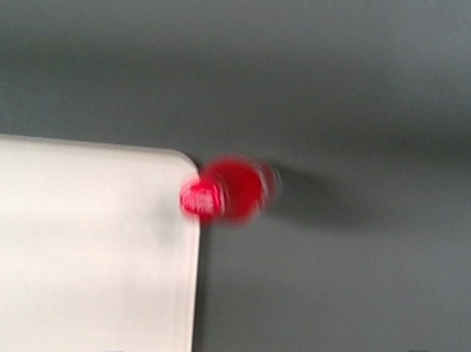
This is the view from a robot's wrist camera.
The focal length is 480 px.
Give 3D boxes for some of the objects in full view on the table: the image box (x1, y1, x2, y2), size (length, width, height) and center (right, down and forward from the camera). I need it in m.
1. red bottle: [180, 156, 279, 224], [0.051, 0.043, 0.165], [0.007, 0.007, 0.387] m

